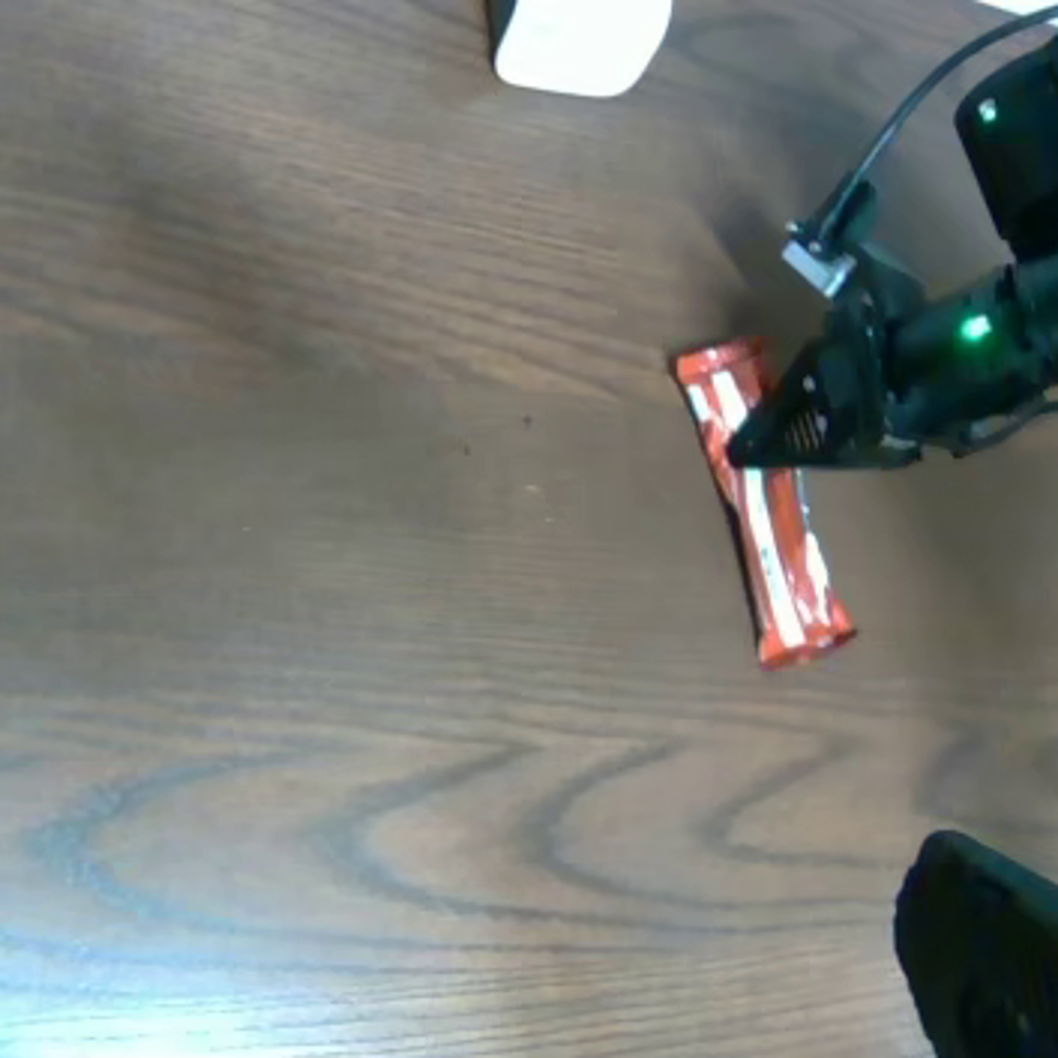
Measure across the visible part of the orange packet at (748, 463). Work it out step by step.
Physical size: about 17.6 cm
Endpoints: (712, 349), (811, 657)
Apparent size = sqrt((811 - 712)^2 + (657 - 349)^2) = 324 px
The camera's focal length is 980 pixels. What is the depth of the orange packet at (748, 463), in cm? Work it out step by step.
Depth = focal length * physical size / apparent size = 980 * 17.6 / 324 = 53.2 cm
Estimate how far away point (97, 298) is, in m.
0.445
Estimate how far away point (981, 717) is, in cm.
55.6
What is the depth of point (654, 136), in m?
0.576
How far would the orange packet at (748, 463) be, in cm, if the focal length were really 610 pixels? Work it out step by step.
Depth = focal length * physical size / apparent size = 610 * 17.6 / 324 = 33.1 cm
